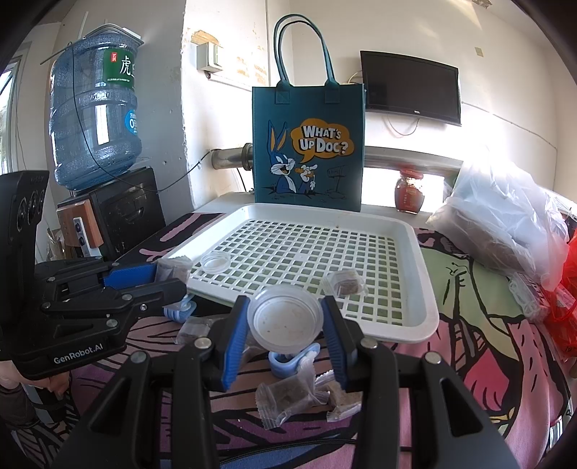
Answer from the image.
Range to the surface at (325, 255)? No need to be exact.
0.30 metres

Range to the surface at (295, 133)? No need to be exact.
0.46 metres

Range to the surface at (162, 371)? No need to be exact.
0.06 metres

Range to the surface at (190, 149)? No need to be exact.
0.50 metres

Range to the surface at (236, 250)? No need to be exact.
0.32 metres

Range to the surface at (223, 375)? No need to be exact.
0.06 metres

